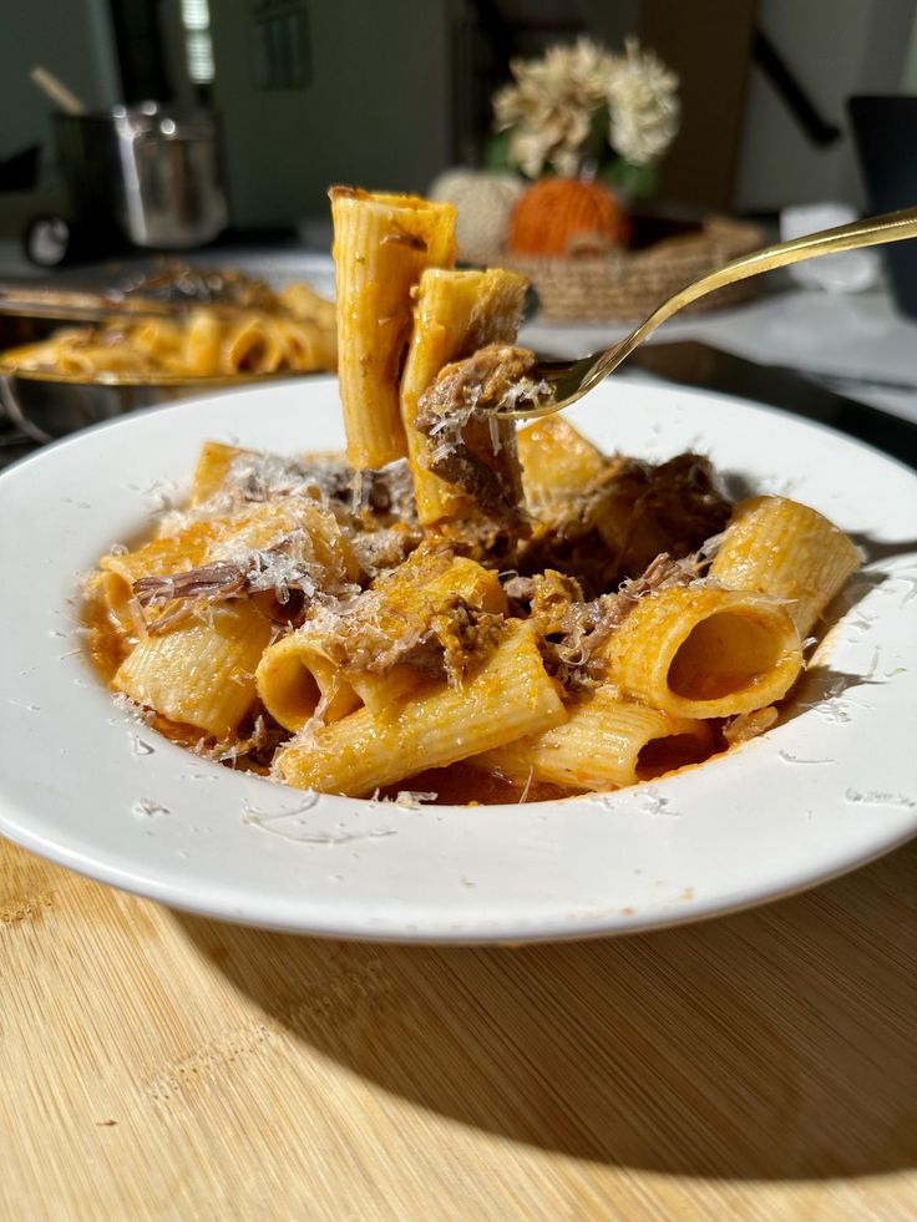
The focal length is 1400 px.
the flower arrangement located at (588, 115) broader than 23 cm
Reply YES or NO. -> NO.
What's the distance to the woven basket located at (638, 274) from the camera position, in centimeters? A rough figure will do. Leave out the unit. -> 120
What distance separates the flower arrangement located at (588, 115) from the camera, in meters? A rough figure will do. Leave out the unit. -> 1.36
